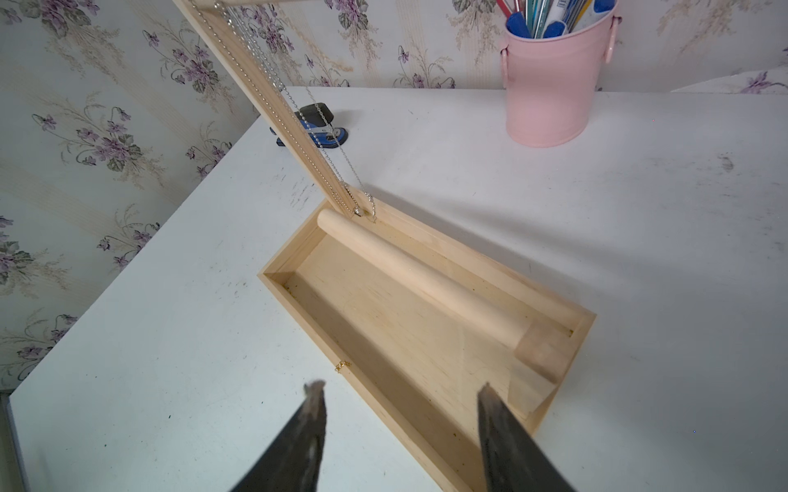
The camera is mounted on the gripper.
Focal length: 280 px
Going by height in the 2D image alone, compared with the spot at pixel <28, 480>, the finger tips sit higher.
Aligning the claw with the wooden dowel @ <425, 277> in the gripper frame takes 0.013 meters to the right and 0.017 meters up.
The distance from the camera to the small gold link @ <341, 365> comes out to 0.237 meters.
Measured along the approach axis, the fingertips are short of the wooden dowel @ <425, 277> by 0.046 meters.
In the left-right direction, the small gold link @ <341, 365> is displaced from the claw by 0.049 meters to the left.
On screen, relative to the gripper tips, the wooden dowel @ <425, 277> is higher.
